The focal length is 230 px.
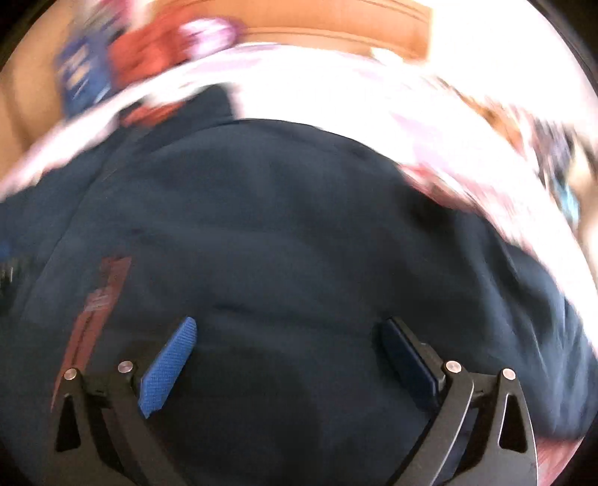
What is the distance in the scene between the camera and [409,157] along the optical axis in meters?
0.234

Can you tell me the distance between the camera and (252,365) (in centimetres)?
9.9

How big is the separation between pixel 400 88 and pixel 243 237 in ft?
2.301

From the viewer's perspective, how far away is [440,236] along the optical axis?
133mm

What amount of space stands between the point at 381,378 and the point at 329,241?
8.2 centimetres

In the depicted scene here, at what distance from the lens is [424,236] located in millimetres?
136

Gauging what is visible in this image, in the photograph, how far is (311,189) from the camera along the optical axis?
149 millimetres

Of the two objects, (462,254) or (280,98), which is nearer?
(462,254)

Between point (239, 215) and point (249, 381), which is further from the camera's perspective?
point (239, 215)

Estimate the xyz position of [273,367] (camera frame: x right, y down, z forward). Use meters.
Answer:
(-0.010, 0.055, 0.099)

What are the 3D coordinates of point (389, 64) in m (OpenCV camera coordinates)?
(0.508, -0.993, 0.840)

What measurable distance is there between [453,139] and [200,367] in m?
0.471

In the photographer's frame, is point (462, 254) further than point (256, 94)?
No

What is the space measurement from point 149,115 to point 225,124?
0.551 feet

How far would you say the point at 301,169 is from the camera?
156mm

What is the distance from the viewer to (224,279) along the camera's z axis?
0.119 m

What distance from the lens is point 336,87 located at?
0.399 metres
